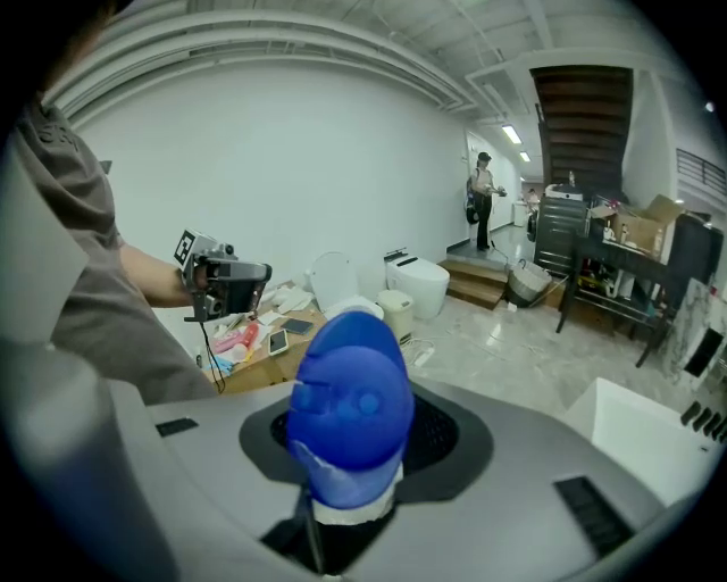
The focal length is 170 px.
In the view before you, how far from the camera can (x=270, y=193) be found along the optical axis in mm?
1019

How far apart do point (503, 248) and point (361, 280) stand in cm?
264.5

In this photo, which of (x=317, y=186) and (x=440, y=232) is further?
(x=440, y=232)

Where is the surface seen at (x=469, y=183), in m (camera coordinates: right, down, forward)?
(1.686, -1.775, 2.268)

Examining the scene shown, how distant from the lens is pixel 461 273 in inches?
80.00

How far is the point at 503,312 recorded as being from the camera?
1.481 metres

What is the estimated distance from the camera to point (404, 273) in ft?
4.945

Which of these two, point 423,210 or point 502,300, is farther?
point 423,210

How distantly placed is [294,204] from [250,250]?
468 mm

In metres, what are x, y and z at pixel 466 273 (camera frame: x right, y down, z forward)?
(1.266, -0.241, 1.983)

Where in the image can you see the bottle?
[351, 407]

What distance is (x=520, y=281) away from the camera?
4.375 ft

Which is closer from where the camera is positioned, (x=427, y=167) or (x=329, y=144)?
(x=329, y=144)

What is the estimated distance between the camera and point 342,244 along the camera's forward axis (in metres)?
1.464

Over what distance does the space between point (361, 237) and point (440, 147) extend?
1.849 meters

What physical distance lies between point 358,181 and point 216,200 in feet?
3.699

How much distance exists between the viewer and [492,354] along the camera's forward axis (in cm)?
109.0

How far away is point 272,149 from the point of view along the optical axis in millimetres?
913
